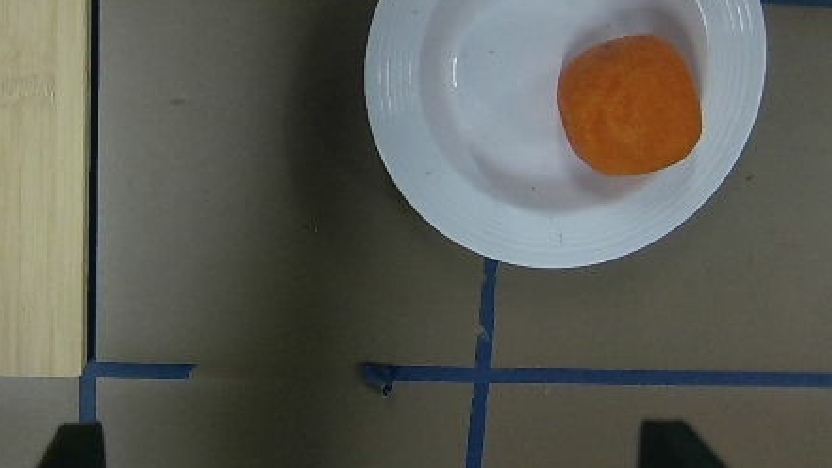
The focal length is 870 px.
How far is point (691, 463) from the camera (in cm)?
12.9
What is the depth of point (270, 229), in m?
0.52
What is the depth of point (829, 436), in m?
0.56
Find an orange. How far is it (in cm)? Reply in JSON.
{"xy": [627, 93], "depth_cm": 45.0}
